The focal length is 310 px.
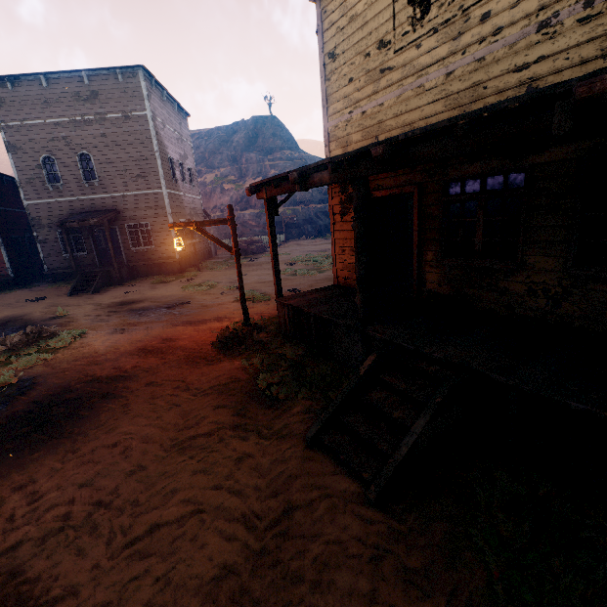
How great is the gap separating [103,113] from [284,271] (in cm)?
1306

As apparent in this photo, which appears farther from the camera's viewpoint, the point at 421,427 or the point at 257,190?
the point at 257,190

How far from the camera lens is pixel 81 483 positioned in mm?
3912

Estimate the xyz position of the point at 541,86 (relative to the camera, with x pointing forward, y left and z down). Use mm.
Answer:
(4217, -3189, -2912)

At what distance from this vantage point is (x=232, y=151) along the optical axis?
180 ft

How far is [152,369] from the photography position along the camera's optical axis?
22.7 ft

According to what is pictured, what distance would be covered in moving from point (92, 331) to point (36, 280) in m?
15.6

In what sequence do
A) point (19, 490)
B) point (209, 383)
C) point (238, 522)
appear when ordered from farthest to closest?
point (209, 383)
point (19, 490)
point (238, 522)

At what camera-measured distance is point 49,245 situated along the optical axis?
18.8m

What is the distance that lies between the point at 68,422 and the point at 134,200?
1653cm

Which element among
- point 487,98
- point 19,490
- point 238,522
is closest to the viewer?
point 238,522

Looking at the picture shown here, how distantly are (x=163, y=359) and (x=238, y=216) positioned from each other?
3208cm

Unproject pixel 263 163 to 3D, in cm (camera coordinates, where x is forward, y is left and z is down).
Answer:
(4900, 624, -2175)

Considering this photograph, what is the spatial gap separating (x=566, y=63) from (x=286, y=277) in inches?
508

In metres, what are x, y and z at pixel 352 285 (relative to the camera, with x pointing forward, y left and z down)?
(8.35, -1.30, -0.47)

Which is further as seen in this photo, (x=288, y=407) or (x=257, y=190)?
(x=257, y=190)

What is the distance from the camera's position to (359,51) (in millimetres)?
6542

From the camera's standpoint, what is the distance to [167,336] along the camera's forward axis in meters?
8.95

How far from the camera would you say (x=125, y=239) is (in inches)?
747

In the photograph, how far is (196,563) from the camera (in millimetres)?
2835

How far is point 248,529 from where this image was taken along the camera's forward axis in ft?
10.3

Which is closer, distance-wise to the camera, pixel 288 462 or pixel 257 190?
pixel 288 462

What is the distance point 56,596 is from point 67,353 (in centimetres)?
711
